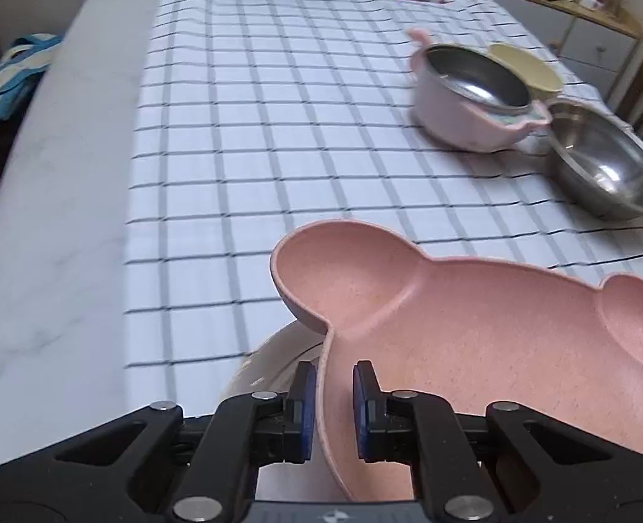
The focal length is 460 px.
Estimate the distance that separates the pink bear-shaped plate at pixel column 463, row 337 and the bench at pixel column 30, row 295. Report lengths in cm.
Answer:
Approximately 26.9 cm.
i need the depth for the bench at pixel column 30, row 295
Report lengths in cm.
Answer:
Around 26.8 cm.
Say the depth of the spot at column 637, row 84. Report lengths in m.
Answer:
1.037 m.
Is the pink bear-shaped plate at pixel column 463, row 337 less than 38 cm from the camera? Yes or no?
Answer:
Yes.
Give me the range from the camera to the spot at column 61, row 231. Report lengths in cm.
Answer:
30.3 cm or so.
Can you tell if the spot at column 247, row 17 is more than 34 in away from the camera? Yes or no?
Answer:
No.
